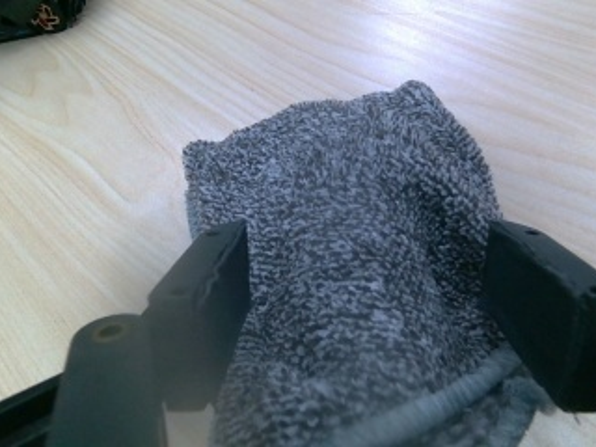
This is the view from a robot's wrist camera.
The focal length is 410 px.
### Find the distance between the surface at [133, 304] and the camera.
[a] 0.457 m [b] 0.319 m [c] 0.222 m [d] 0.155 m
d

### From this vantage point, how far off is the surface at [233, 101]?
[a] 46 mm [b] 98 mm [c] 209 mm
c

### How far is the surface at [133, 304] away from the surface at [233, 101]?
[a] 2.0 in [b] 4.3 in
b

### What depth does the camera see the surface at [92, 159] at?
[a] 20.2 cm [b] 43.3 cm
a

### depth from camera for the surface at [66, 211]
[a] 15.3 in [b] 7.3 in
b

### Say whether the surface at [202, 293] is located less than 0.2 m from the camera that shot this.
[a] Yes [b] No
a

